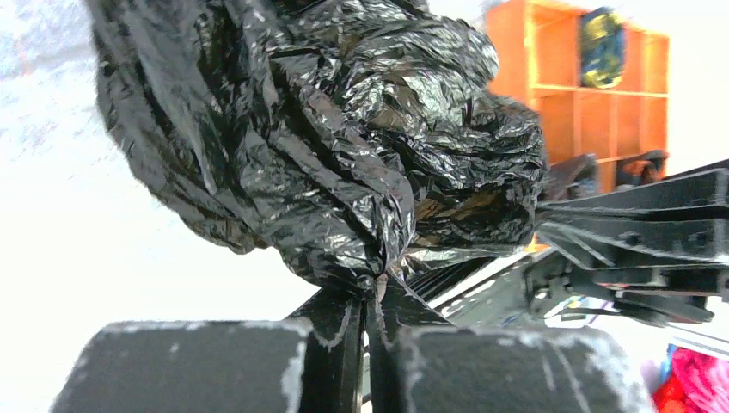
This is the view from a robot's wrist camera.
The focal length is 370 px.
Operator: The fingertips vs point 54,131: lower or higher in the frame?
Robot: In the frame, the fingertips appear lower than point 54,131.
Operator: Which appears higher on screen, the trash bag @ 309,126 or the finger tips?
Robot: In the 2D image, the trash bag @ 309,126 appears higher than the finger tips.
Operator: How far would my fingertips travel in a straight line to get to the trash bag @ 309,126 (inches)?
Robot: About 2.2 inches straight-line.
